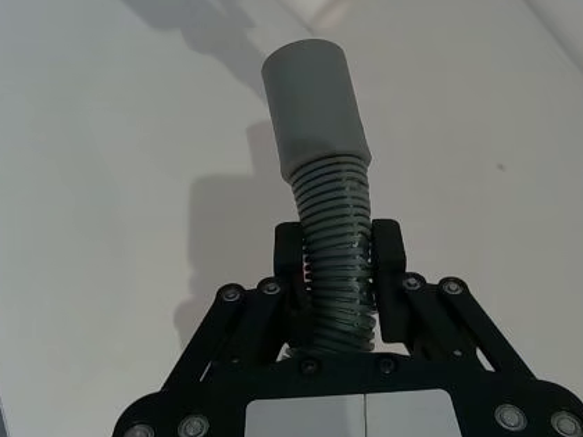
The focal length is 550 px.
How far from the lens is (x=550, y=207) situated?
0.35 meters

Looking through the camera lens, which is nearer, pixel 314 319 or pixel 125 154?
pixel 314 319

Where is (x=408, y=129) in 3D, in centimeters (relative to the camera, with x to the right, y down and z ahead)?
(7.8, -5.9, 35.7)

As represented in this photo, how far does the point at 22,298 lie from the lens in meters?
0.28

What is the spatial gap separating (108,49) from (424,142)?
0.21 meters

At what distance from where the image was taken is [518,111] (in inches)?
14.82

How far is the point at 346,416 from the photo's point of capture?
110mm

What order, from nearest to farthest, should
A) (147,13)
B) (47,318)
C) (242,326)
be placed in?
1. (242,326)
2. (47,318)
3. (147,13)

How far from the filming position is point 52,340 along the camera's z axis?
27.9 centimetres

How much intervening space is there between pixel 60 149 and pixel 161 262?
0.09 meters

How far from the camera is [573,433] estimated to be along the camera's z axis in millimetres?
104

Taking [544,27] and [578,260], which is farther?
[544,27]

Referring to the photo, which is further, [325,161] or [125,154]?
[125,154]

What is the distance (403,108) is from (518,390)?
0.28m

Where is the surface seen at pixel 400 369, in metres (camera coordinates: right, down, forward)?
(0.024, 0.033, 0.120)

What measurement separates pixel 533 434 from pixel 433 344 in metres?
0.04

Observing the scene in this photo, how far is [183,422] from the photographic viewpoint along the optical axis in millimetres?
111

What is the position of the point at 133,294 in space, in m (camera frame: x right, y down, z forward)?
(-0.082, 0.040, 0.293)

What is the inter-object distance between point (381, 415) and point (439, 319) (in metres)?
0.04

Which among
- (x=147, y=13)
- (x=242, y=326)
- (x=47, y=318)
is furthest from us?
(x=147, y=13)

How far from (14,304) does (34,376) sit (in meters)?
0.04

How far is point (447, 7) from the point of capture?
414 mm

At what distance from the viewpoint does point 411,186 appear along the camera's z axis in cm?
33.9
